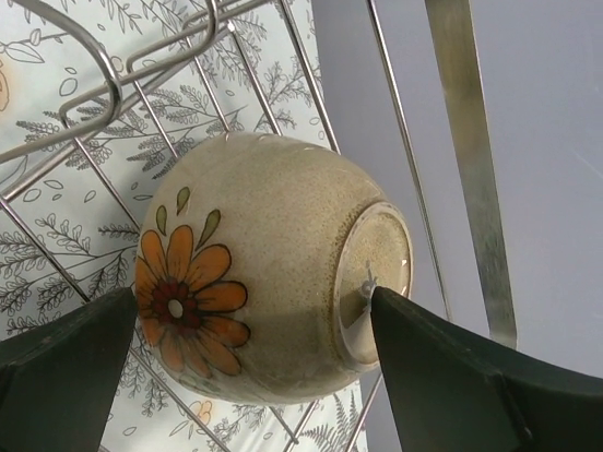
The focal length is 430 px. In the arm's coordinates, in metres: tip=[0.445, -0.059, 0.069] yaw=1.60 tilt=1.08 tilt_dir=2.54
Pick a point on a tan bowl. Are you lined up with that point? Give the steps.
Tan bowl: pixel (264, 271)
Spot straight below the gripper: (249, 298)
Gap right in the image ≈ -0.018 m (as if seen from straight overhead; perspective puts the point's pixel right of the landing spot)
Gap up in the image ≈ 0.013 m
Image right, in the arm's axes = (cos(yaw), sin(yaw)) = (cos(1.60), sin(1.60)) = (-0.029, 1.000)
Image up, in the arm's axes = (-sin(yaw), cos(yaw)) = (-1.000, -0.029)
Move = gap right · image right + gap up · image up = -0.018 · (-0.029, 1.000) + 0.013 · (-1.000, -0.029) = (-0.012, -0.018) m
Goal = tip + move = (0.445, -0.059) + (-0.012, -0.018) = (0.433, -0.077) m
Distance to move = √((-0.012)² + (-0.018)²) = 0.022 m
Lined up (within 0.02 m)? 0.022 ≥ 0.02, so no
